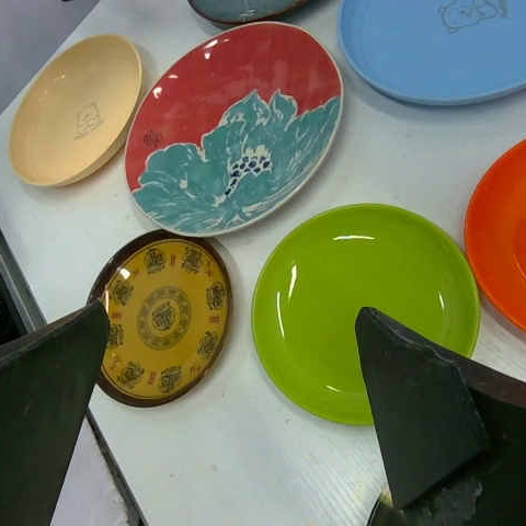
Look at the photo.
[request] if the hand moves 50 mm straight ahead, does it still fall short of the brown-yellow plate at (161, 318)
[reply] yes
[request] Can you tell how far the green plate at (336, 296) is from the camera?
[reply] roughly 307 mm
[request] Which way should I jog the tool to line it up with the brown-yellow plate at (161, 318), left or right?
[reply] left
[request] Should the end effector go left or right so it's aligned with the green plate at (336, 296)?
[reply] right
